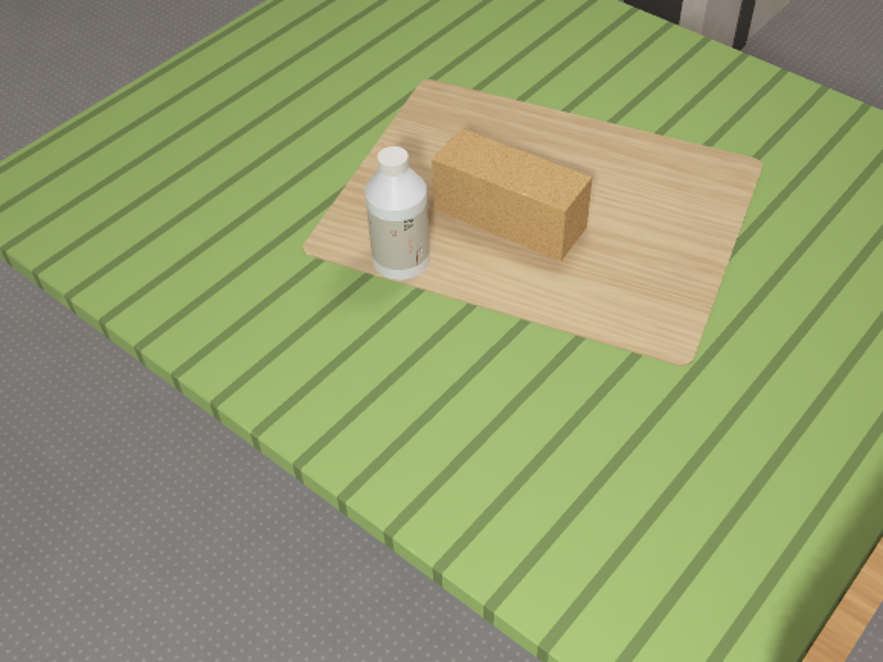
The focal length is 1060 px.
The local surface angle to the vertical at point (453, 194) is 0°.
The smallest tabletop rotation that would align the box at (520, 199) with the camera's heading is 56°.
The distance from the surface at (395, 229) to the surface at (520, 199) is 13.9 centimetres.
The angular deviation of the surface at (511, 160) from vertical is 90°.
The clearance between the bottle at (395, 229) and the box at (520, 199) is 5.3 centimetres.
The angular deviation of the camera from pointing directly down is 41°.
